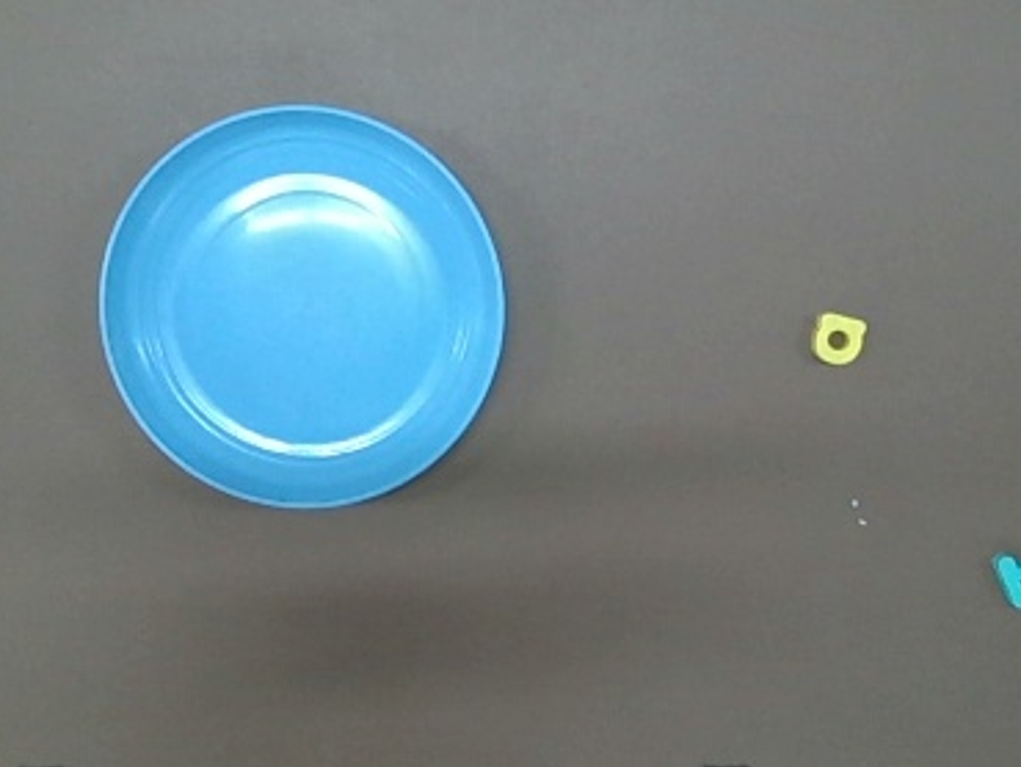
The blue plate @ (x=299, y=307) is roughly 20 centimetres across.
